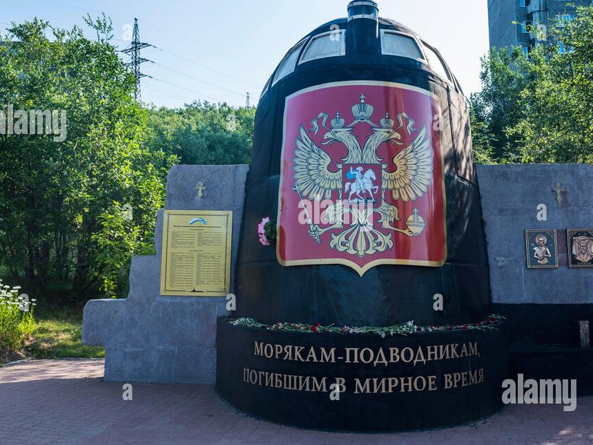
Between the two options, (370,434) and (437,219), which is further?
(437,219)

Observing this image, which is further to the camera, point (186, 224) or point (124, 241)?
point (124, 241)

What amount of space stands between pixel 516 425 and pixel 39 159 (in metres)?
19.7

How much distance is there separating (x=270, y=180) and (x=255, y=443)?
4379 millimetres

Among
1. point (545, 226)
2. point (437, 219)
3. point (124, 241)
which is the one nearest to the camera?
point (437, 219)

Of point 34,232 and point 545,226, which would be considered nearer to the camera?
point 545,226

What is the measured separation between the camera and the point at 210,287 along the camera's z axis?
1026 centimetres

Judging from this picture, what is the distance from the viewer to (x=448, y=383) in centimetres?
716

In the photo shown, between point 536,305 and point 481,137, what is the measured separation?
2282 cm

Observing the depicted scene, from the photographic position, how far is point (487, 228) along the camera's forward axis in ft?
32.2

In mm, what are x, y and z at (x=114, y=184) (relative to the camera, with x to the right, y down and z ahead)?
(-7120, -1455, 20707)

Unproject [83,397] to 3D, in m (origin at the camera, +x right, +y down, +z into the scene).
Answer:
(-3.80, 3.16, 9.32)

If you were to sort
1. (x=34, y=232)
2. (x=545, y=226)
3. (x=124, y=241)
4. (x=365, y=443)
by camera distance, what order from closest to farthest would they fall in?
(x=365, y=443)
(x=545, y=226)
(x=124, y=241)
(x=34, y=232)

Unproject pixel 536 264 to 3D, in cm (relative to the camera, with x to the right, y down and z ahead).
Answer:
(468, 82, 953)

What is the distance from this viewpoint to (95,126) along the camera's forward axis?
21047 millimetres

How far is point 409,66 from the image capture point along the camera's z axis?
8.55 meters

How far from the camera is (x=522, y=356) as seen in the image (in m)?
8.80

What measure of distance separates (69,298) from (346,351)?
53.0ft

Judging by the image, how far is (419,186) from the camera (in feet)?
26.2

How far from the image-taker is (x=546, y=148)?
611 inches

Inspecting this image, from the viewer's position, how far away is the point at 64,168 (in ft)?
67.5

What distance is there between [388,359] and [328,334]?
2.99 feet

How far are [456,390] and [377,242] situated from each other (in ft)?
8.16
